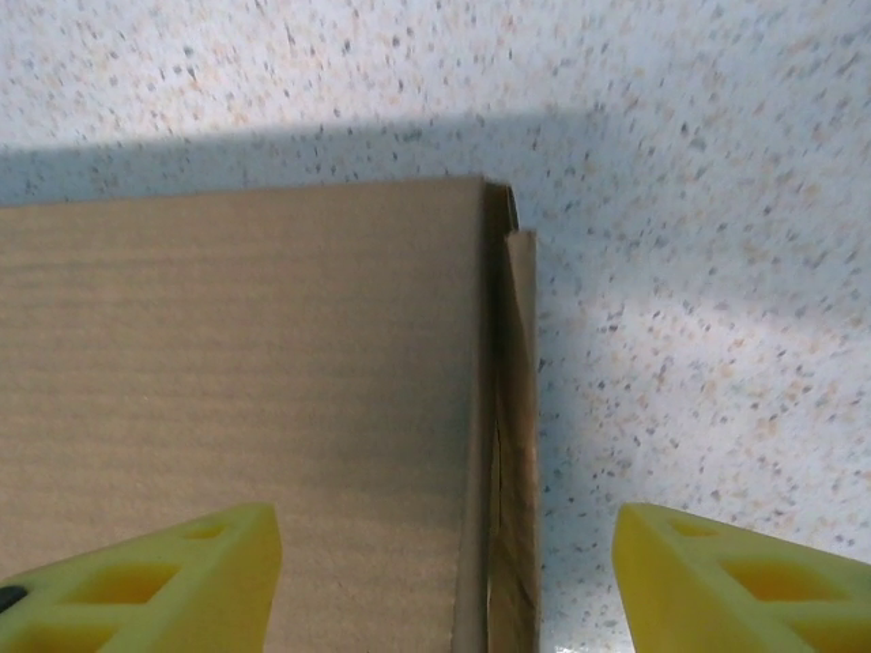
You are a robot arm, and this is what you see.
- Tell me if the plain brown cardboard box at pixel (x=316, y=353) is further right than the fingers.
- No
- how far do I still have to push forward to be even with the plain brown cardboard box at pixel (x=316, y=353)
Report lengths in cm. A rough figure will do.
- Approximately 6 cm
